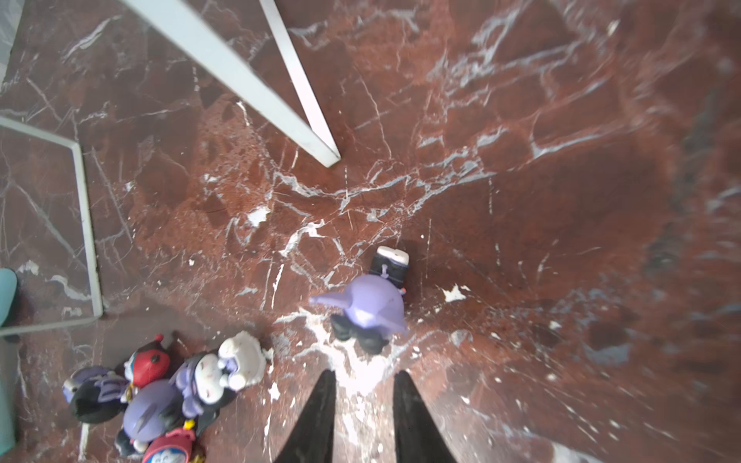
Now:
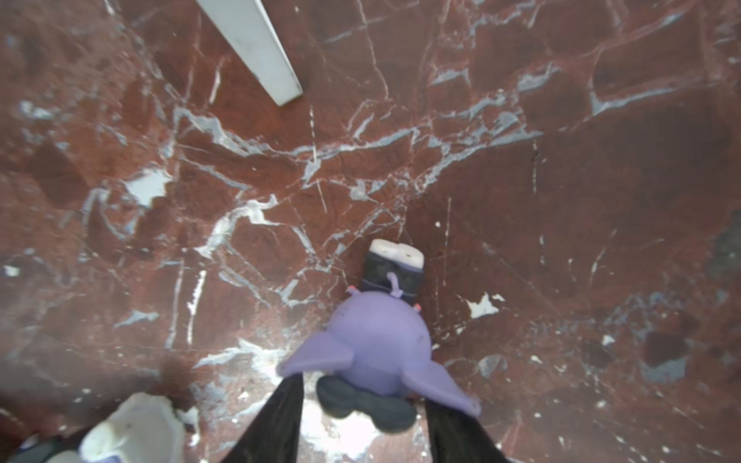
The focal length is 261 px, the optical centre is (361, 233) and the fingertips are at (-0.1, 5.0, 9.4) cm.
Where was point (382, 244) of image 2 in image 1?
[383, 249]
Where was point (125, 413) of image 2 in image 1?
[238, 337]
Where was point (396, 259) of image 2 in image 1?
[389, 257]
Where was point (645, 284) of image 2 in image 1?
[585, 282]
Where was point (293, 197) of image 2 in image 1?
[333, 220]
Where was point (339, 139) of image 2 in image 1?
[361, 184]
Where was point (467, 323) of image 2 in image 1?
[442, 305]
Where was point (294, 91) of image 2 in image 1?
[335, 158]
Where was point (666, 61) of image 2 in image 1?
[592, 116]
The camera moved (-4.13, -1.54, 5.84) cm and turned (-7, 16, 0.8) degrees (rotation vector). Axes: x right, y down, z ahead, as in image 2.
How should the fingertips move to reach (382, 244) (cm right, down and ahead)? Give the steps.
Match in image 1: (383, 249)
Lens distortion: small
Corrected for the turn = (383, 249) rotated by (7, -16, -0.8) degrees = (309, 217)
Shift in x = 309 − 382 = -73 px
Pixels from centre = 309 − 361 = -52 px
Depth = (focal length × move right − pixels from centre × move ahead) / shift = (261 × (-4.13) − (-52) × 5.84) / (-73) = (-1077.93 − (-303.68)) / (-73) = -774.25 / (-73) = 10.6 cm
Right of the camera = (x − centre x) × depth / focal length = (382 − 361) × 10.6 / 261 = 0.9 cm
Down from the camera = (y − centre y) × depth / focal length = (244 − 233) × 10.6 / 261 = 0.4 cm
From the fingertips = (right, down, depth) − fingertips = (0.9, 0.4, 10.6) − (-0.1, 5.0, 9.4) = (1.0, -4.6, 1.2) cm
Would the fingertips close on that exact spot? no
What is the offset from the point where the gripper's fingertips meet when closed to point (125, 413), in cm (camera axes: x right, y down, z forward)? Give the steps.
Match in image 1: (238, 337)
Lens distortion: small
Corrected for the turn = (238, 337) rotated by (7, -16, -0.8) degrees = (143, 320)
Shift in y = 320 − 413 = -93 px
Pixels from centre = 320 − 233 = 87 px
Depth = (focal length × move down − pixels from centre × move ahead) / shift = (261 × (-1.54) − 87 × 5.84) / (-93) = (-401.94 − 508.08) / (-93) = -910.02 / (-93) = 9.8 cm
Right of the camera ≈ -8.9 cm
Down from the camera ≈ 6.3 cm
From the fingertips = (right, down, depth) − fingertips = (-8.9, 6.3, 9.8) − (-0.1, 5.0, 9.4) = (-8.8, 1.3, 0.4) cm
Would the fingertips close on that exact spot? no
